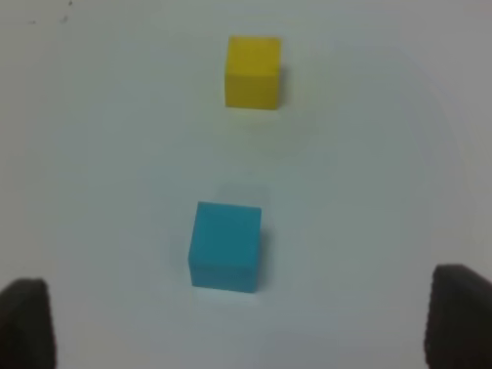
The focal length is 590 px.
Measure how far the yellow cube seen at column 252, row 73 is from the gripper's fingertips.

12.7 inches.

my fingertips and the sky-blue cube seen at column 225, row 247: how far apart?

8.7 inches.

